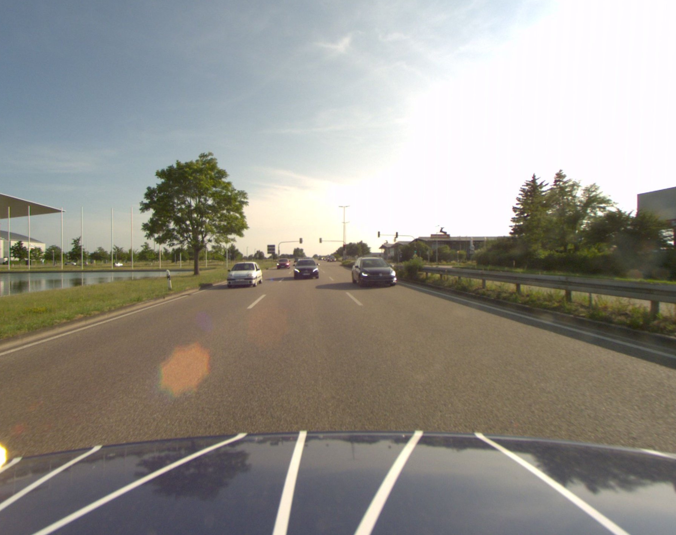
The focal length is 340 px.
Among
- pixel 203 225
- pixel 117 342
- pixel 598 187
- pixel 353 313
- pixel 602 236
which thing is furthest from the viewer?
pixel 598 187

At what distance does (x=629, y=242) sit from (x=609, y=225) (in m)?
2.22

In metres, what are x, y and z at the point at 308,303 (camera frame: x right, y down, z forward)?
(-1.17, 1.28, 12.21)

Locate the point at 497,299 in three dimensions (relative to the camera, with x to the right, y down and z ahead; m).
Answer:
(4.63, 0.95, 10.77)

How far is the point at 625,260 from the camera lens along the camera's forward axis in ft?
112

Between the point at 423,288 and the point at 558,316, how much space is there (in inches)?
337

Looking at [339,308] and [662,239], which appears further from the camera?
[662,239]

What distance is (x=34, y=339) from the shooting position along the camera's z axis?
22.0 feet

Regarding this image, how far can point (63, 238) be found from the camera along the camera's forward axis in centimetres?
6015

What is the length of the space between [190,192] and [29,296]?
2014cm

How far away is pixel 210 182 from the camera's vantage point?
112 ft

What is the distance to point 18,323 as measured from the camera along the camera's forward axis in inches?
402

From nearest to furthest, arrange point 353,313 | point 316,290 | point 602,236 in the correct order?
point 353,313, point 316,290, point 602,236

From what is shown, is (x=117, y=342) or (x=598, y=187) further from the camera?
(x=598, y=187)

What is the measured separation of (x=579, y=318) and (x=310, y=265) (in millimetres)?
20415

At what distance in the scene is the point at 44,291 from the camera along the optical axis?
1888 centimetres

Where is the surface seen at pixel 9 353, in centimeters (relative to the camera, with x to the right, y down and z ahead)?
(-640, 167, 603)

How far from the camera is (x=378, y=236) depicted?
65.4 meters

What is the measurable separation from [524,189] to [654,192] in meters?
21.6

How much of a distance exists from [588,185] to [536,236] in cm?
743

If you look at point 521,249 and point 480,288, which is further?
point 521,249

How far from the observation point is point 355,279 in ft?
62.5

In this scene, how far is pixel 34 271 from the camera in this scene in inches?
2200
